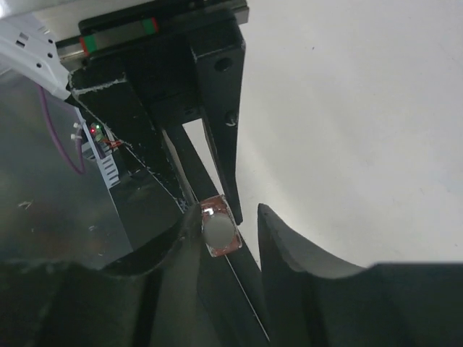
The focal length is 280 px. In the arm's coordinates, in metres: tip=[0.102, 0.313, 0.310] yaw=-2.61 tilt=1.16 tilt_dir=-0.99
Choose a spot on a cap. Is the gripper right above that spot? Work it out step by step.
Cap: at (218, 230)
Going straight down, the gripper lands at: (234, 215)
Offset right in the picture ≈ -0.010 m
Offset up in the picture ≈ -0.008 m
Picture right, in the arm's axes = (cos(yaw), sin(yaw)) = (cos(-2.61), sin(-2.61)) = (-0.862, -0.507)
Picture up, in the arm's axes = (-sin(yaw), cos(yaw)) = (0.507, -0.862)
Move = offset right × picture right + offset up × picture up = -0.010 × (-0.862, -0.507) + (-0.008) × (0.507, -0.862) = (0.005, 0.012) m
Target = tip + move = (0.102, 0.313) + (0.005, 0.012) = (0.107, 0.325) m
Distance to move = √(0.005² + 0.012²) = 0.013 m
Lined up (within 0.02 m)? 0.013 < 0.02, so yes
